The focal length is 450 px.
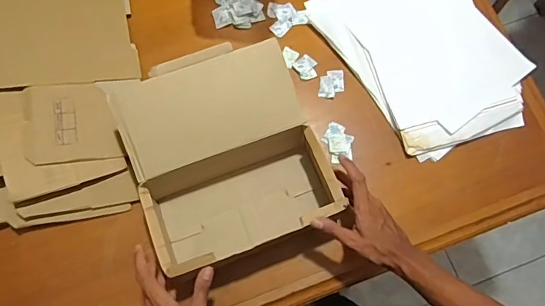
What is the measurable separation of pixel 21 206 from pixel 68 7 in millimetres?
355

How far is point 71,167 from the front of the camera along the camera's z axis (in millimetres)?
717

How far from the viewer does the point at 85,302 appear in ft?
2.338

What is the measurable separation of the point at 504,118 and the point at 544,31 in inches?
45.47

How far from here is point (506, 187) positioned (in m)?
0.763

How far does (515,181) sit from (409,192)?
0.612ft

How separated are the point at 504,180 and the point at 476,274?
83.5cm

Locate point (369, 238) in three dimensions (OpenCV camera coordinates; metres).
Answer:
(0.129, 0.114, 0.597)

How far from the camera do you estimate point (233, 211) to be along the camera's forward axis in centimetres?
74.5

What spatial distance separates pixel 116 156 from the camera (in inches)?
29.09

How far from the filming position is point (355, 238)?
599 mm

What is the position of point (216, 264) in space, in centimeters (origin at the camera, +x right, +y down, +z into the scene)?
(-7.6, 15.3, 61.4)

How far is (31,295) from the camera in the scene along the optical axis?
708 millimetres

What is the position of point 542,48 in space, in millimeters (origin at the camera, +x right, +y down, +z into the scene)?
(1013, -394, 1684)

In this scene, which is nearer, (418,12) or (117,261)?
(117,261)

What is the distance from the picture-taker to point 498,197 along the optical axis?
76.0 centimetres

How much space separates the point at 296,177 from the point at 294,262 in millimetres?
140

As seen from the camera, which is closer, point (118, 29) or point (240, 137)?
point (240, 137)

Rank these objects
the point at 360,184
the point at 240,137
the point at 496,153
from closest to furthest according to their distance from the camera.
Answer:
the point at 360,184 < the point at 240,137 < the point at 496,153

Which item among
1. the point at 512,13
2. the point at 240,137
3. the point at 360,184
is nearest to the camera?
the point at 360,184

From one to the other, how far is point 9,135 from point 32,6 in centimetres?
23.7

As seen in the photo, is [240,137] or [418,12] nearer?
[240,137]

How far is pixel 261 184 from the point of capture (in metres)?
0.758
